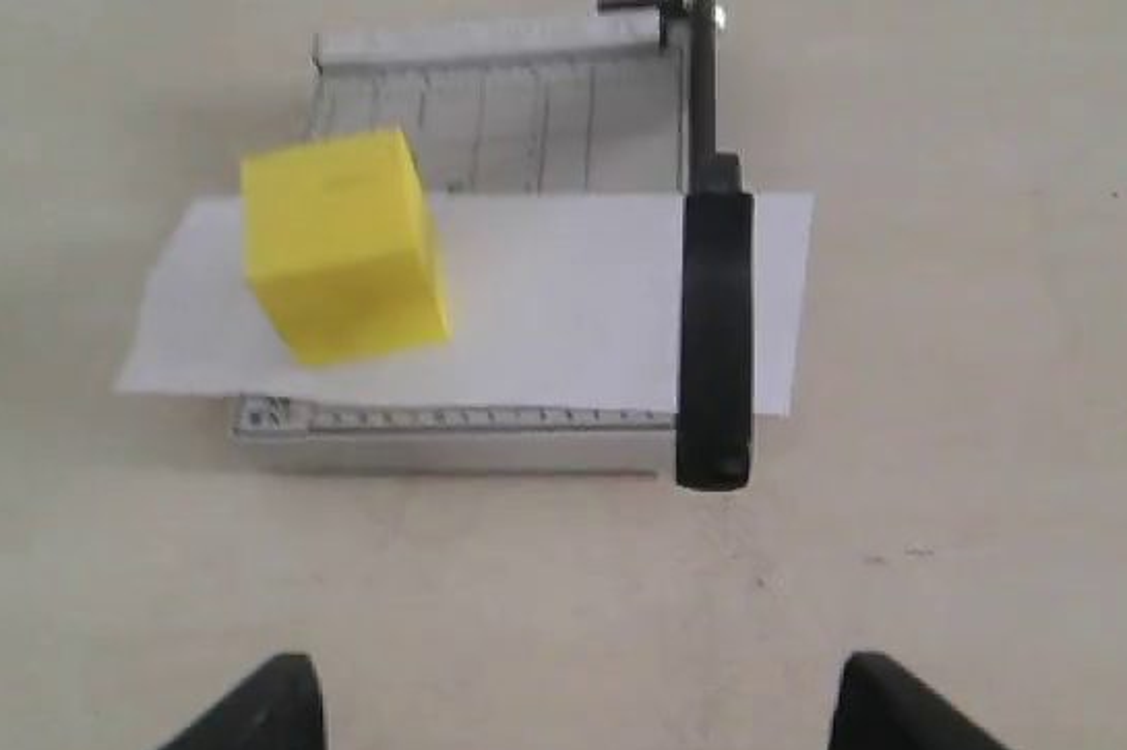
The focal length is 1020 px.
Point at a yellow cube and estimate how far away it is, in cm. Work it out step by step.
Pixel: (342, 246)
Edges: (321, 141), (359, 359)
Apparent size = √((359 − 321)² + (359 − 141)²) = 221 px
Physical size ≈ 8.1 cm
Distance = focal length × physical size / apparent size = 1020 × 8.1 / 221 = 37.4 cm
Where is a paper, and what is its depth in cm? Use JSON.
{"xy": [561, 284], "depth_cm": 40.6}
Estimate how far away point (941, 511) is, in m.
0.38
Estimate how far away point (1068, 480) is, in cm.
38.3
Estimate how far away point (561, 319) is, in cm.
39.8
